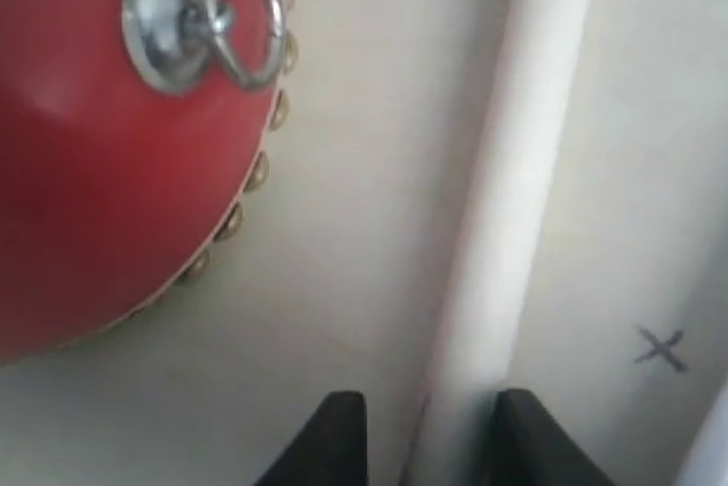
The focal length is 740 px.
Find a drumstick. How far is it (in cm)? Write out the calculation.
Location: (527, 166)
Edges: (453, 262), (527, 281)
Size in pixels = √((527 - 453)² + (281 - 262)²) = 76 px
True size ≈ 1.4 cm
Distance = focal length · true size / size in pixels = 740 · 1.4 / 76 = 13.6 cm
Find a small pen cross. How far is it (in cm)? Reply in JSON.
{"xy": [662, 349], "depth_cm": 13.1}
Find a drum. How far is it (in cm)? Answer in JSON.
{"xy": [84, 166], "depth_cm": 10.0}
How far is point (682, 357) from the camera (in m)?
0.129
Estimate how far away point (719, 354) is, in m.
0.127
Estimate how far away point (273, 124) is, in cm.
16.3
